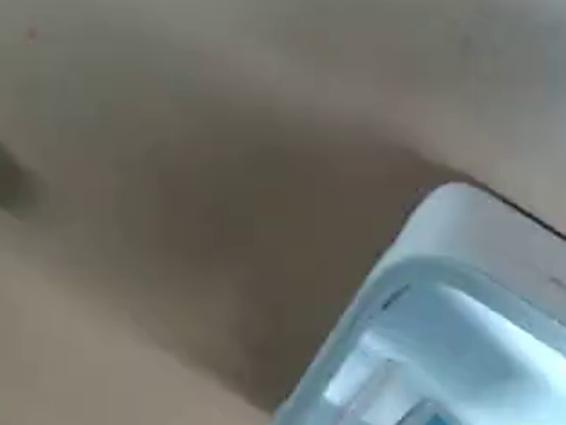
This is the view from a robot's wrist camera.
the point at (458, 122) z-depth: 0.291 metres
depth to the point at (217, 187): 0.334 metres
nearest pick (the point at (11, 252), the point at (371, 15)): the point at (371, 15)
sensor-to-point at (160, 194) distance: 0.345 metres
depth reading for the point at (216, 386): 0.365 metres
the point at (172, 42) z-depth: 0.322 metres
